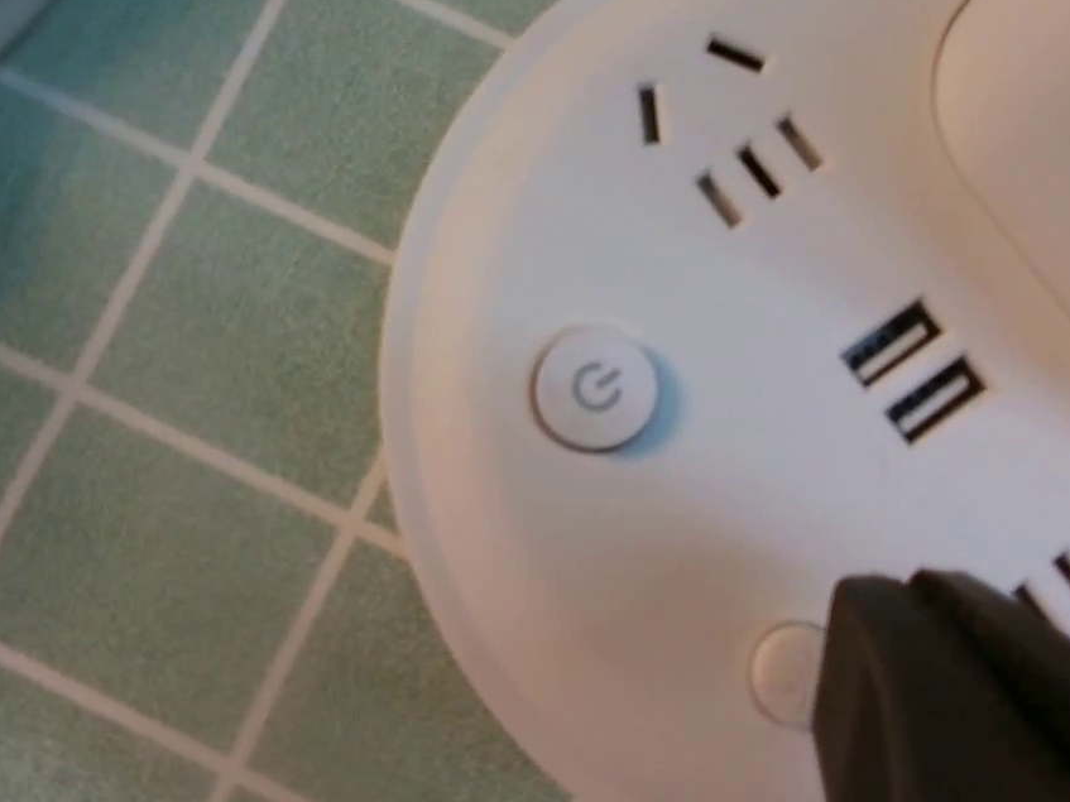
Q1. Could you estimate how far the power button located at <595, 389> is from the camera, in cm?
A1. 14.1

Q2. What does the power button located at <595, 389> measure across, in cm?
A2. 1.6

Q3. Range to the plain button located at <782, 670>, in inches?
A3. 5.4

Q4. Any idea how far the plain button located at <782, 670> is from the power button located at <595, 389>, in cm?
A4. 4.0

